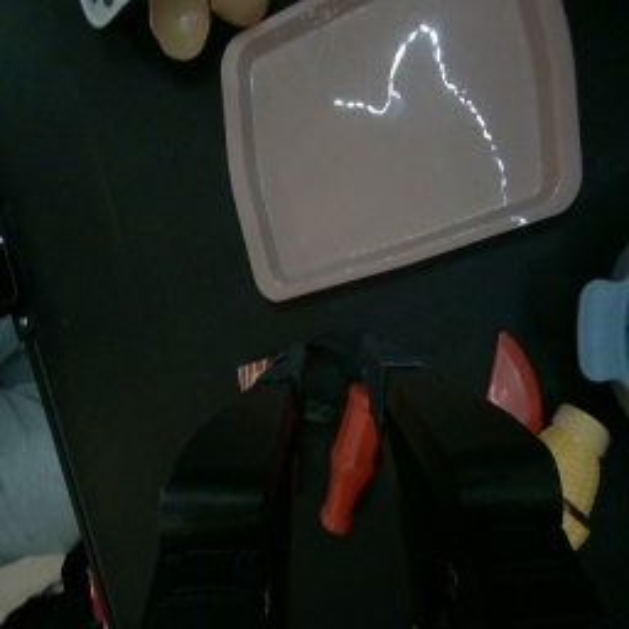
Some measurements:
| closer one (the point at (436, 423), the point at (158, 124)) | point at (436, 423) |
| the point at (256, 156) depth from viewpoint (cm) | 29.8 |
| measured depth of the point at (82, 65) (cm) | 33.8 |
